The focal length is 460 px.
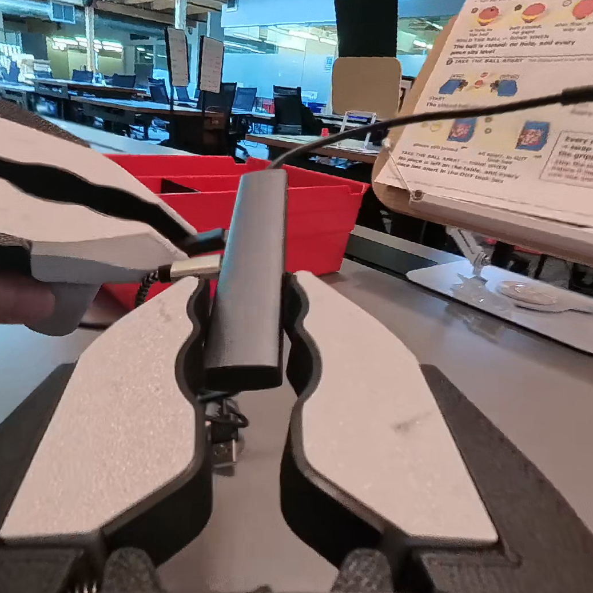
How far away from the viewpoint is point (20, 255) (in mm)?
136

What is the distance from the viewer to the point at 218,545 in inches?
7.52

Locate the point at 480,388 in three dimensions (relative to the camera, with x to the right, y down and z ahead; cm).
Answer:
(13.1, 6.8, 35.2)

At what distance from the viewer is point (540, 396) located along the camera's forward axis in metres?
0.357

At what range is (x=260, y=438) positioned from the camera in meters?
0.260

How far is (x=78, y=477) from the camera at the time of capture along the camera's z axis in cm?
6.6

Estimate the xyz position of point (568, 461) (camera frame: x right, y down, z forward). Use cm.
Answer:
(15.8, 9.8, 28.8)

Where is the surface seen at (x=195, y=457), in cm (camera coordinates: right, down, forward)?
(-1.7, 2.6, 7.2)

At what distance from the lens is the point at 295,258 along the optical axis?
487mm

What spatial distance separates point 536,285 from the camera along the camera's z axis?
0.593 m

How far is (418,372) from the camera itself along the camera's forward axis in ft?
0.312

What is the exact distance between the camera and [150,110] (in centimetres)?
323.1
